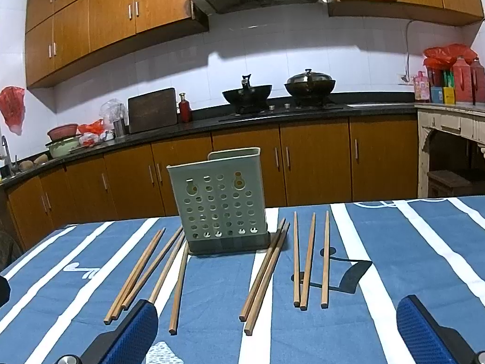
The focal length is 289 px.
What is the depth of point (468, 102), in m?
1.53
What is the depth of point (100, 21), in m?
1.40
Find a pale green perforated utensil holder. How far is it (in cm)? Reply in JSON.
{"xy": [220, 204], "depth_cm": 40.7}
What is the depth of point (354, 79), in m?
1.88
